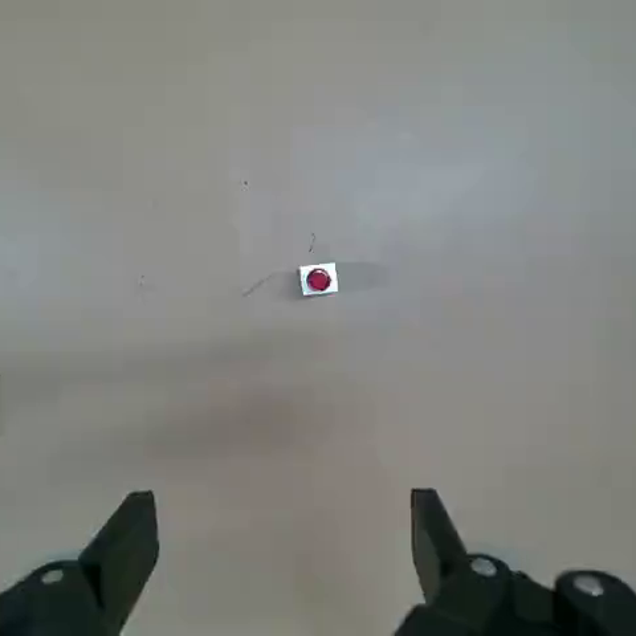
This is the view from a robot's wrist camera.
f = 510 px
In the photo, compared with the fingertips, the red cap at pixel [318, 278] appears higher.
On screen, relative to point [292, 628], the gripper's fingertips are higher.
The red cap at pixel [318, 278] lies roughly 358 millimeters from the fingertips.
